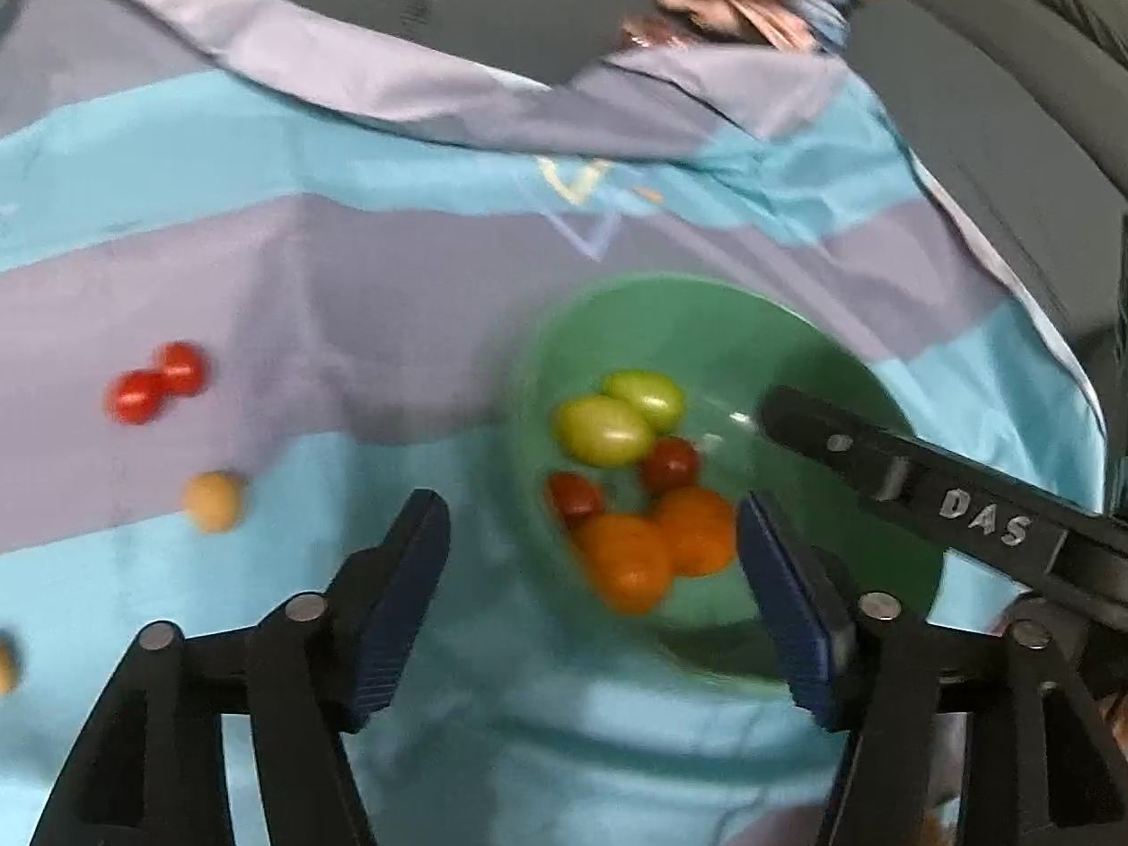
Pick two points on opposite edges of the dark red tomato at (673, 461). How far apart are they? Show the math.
Physical size ≈ 3.0 cm
Endpoints: (640, 472), (698, 454)
Size in pixels = sqrt((698 - 640)^2 + (472 - 454)^2) = 61 px
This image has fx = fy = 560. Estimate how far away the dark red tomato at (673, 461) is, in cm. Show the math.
Distance = focal length * physical size / size in pixels = 560 * 3.0 / 61 = 27.5 cm
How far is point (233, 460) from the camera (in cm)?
21.3
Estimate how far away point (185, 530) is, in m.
0.185
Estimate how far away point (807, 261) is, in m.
0.526
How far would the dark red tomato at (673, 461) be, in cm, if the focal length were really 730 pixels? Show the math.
Distance = focal length * physical size / size in pixels = 730 * 3.0 / 61 = 35.9 cm
